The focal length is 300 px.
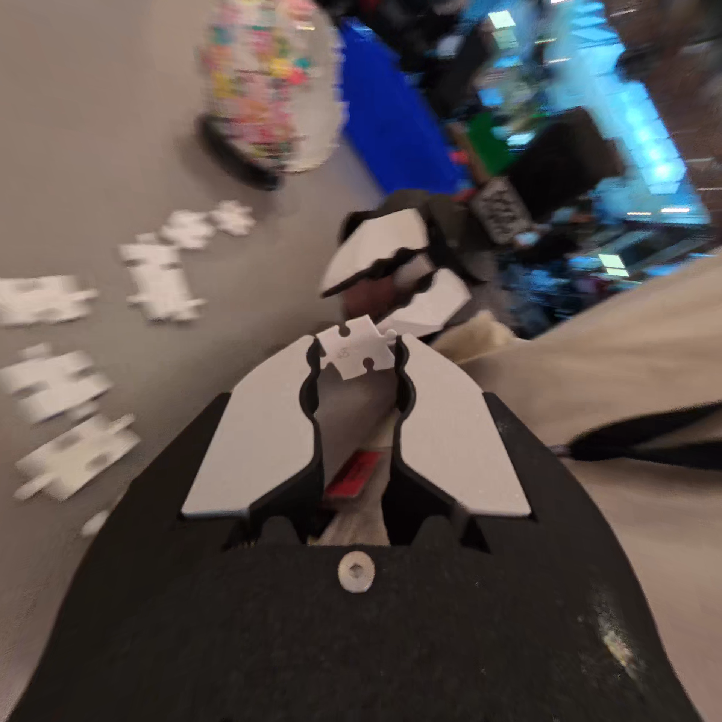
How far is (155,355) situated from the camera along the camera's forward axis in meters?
0.184

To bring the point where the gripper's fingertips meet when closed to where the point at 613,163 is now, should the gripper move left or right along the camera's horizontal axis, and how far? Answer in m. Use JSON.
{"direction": "right", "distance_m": 0.131}

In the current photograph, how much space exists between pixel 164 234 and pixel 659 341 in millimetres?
355

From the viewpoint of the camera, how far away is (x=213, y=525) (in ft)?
0.195

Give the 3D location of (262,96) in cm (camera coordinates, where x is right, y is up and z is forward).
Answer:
(-7.6, 20.4, 23.4)

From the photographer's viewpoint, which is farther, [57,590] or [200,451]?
[57,590]

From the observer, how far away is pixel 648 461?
182 mm

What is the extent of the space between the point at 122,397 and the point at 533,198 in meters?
0.268

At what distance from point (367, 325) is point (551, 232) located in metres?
4.835

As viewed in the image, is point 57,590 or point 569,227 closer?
point 57,590

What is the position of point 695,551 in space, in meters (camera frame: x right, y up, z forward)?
(0.174, -0.099, 0.158)

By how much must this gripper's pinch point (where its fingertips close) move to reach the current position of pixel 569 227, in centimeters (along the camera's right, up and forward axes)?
(272.8, 173.3, 381.7)

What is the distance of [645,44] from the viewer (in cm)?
377.4

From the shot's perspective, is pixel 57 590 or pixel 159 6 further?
pixel 159 6

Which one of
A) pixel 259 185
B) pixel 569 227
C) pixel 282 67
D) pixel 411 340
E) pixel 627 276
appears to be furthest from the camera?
pixel 627 276

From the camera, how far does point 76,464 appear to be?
5.53 inches

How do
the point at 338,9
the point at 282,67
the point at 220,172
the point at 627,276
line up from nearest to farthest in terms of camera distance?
the point at 282,67 → the point at 220,172 → the point at 338,9 → the point at 627,276

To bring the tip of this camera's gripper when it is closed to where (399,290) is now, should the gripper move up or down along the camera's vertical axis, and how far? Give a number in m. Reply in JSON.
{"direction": "up", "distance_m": 0.044}

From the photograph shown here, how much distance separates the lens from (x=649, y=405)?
0.190m

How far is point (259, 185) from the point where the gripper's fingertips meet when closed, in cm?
26.3

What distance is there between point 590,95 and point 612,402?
20.133 ft

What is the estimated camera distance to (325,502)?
24.8 cm

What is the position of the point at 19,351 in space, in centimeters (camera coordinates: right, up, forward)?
(-16.2, 0.5, 14.4)

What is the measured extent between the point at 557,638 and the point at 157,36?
1.638ft

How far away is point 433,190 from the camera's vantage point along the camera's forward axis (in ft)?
1.713

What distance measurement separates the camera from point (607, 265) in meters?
4.460

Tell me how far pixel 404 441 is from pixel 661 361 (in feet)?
0.732
